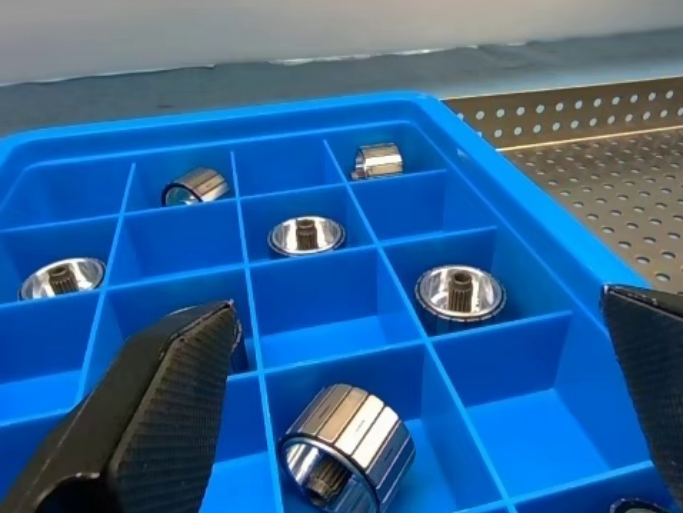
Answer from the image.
Prompt: If I'm looking through this camera, how far away is the shiny metal rollers located at 347,452?
Response: around 16.7 cm

Prompt: I'd like to know which is nearer the camera: the surface at 2,413 or the surface at 596,220.
Response: the surface at 2,413

Prompt: I need to know which of the surface at 216,336 and the surface at 167,386 is farther from the camera.
Response: the surface at 216,336

Prompt: quick q: the surface at 325,362 under 11 cm from the cam? Yes or no?
Response: no

Prompt: Okay, the surface at 367,283 versus the surface at 30,326: which one's closer to the camera?
Response: the surface at 30,326

Prompt: How distant is the surface at 30,326 from the shiny metal rollers located at 347,452?
Response: around 13.7 cm

